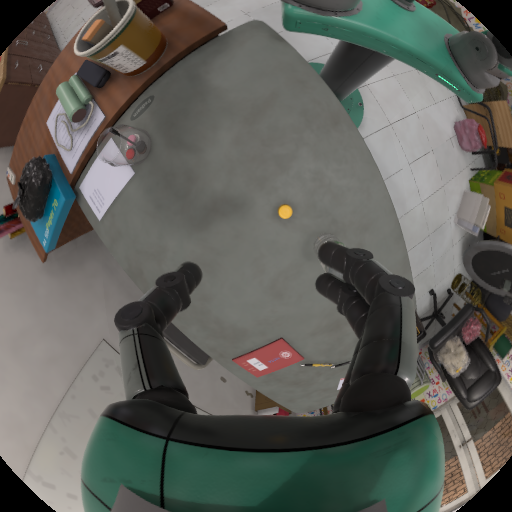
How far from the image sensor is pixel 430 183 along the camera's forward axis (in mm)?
973

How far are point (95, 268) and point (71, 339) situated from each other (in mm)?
525

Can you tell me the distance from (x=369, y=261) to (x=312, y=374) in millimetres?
777

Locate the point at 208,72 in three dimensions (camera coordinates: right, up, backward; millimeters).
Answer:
(-106, 411, -292)

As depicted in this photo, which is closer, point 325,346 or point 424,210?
point 325,346

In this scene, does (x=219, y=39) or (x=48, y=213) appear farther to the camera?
(x=48, y=213)

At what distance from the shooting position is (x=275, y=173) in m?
0.39

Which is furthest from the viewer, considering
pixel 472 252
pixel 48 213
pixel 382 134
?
pixel 472 252

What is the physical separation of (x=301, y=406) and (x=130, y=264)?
1054 mm

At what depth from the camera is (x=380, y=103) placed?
2.631ft

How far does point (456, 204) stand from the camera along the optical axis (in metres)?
1.00

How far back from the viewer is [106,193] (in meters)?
0.41

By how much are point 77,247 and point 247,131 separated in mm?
1328

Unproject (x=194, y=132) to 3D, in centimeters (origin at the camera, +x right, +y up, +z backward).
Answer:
(-13.5, 27.1, -35.6)

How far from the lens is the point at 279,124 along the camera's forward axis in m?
0.34

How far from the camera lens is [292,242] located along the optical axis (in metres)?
0.45

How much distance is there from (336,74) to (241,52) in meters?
0.43

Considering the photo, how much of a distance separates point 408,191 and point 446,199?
0.48 metres

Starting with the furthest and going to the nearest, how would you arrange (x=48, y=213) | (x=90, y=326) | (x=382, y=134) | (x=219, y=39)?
(x=382, y=134) → (x=90, y=326) → (x=48, y=213) → (x=219, y=39)

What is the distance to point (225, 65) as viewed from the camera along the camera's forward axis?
28.4 cm

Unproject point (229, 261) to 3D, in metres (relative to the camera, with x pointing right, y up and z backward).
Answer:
(-0.065, -0.014, -0.479)

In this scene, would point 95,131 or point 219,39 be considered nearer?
point 219,39

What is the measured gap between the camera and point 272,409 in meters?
1.44
